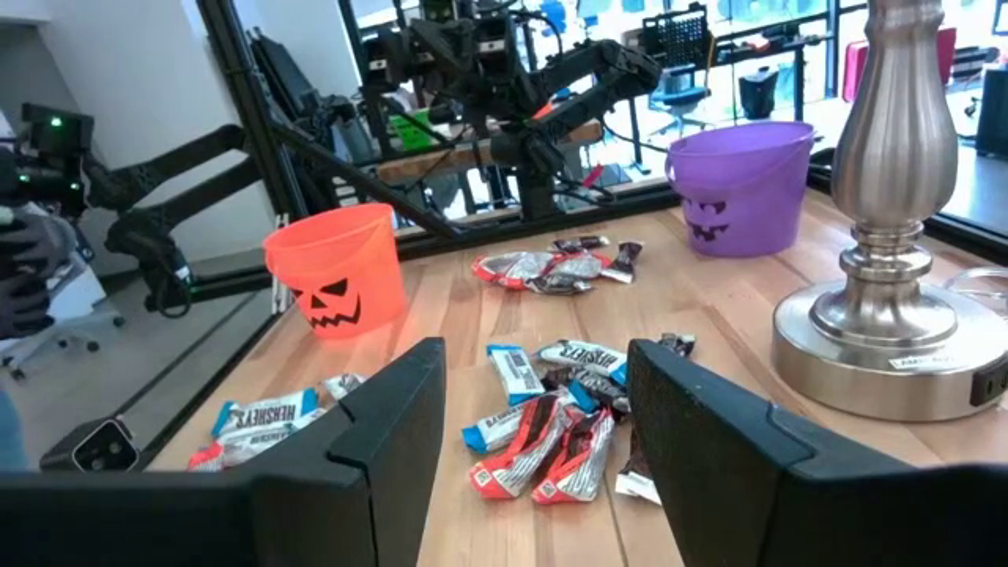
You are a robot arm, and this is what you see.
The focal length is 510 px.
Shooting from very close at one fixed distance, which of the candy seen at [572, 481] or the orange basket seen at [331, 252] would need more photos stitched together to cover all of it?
the orange basket

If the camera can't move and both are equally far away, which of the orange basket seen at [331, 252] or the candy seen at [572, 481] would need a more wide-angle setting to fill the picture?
the orange basket

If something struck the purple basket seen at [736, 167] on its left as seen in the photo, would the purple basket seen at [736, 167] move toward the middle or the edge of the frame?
the edge

